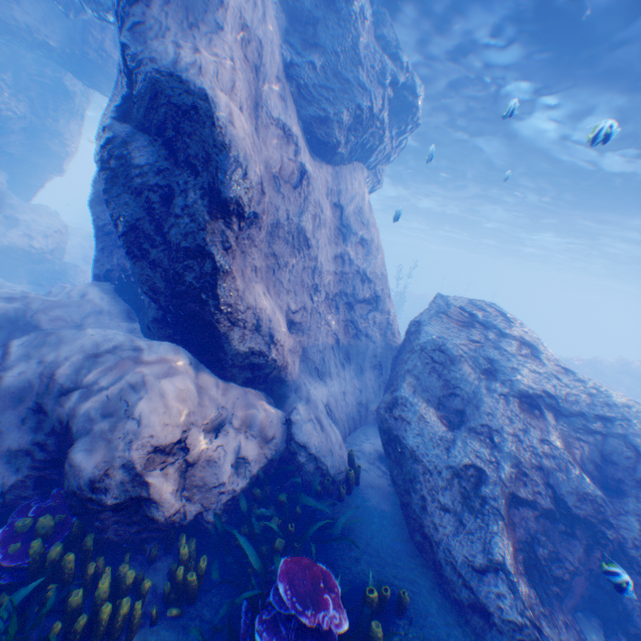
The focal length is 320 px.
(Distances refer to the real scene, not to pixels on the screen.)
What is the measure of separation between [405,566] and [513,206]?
25.2m

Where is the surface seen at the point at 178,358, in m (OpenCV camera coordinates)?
(-2.32, 0.61, 5.24)

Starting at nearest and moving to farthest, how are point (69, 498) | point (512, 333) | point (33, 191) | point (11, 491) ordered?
point (69, 498) → point (11, 491) → point (512, 333) → point (33, 191)

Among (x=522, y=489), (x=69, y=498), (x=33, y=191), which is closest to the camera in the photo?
(x=69, y=498)

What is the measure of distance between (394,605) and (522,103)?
15.2 meters

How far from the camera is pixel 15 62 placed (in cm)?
1365

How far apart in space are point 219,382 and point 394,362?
5394 millimetres

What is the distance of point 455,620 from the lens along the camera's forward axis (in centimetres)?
465

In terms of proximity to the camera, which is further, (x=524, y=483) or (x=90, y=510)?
(x=524, y=483)

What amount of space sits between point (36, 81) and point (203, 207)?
1764 cm

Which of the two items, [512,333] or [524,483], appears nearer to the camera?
[524,483]

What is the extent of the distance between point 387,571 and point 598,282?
5600cm

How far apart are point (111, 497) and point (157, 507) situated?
23.9 inches

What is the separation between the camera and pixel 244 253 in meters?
6.13

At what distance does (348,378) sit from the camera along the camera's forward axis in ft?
29.7

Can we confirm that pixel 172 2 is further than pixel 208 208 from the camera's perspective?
Yes

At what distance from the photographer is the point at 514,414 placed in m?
6.81

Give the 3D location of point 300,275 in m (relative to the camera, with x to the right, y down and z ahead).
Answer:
(-0.50, -1.13, 8.16)

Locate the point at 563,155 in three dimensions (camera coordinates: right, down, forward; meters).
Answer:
(10.84, -7.35, 14.30)

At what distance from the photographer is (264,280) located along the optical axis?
279 inches

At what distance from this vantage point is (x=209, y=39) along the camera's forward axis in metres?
5.35

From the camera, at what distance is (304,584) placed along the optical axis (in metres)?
3.87

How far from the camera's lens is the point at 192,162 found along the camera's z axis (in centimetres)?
475
